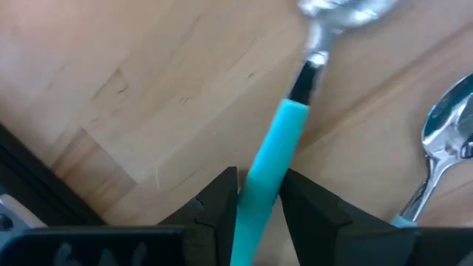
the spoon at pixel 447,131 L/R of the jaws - right
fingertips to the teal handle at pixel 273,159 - 20 mm
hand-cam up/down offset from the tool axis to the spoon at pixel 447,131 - up: 28 mm
